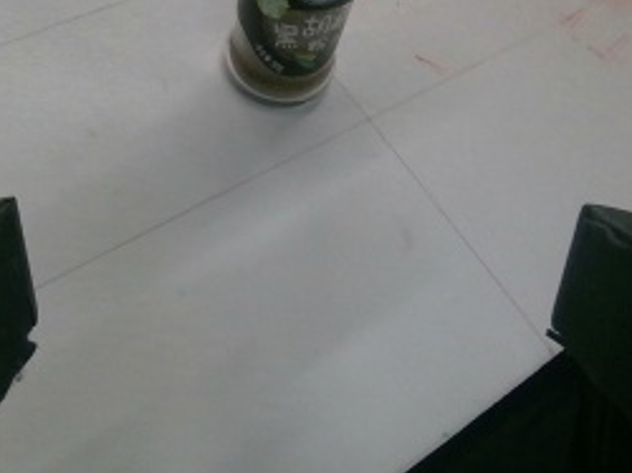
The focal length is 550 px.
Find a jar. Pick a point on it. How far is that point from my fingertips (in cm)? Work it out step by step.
Where the fingertips would meet: pixel (284, 249), depth ≈ 10.8 cm
Jar: pixel (294, 31), depth ≈ 17.3 cm
Forward = object depth − fingertip depth = 17.3 − 10.8 = 6.5 cm
Right of the fingertips ≈ 0.6 cm
Down from the fingertips ≈ -7.2 cm
Straight-line distance = √(forward² + right² + down²) = √(6.5² + 0.6² + (-7.2)²) = 9.7 cm
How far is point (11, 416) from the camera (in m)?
0.153
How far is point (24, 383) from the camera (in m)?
0.157
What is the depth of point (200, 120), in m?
0.199
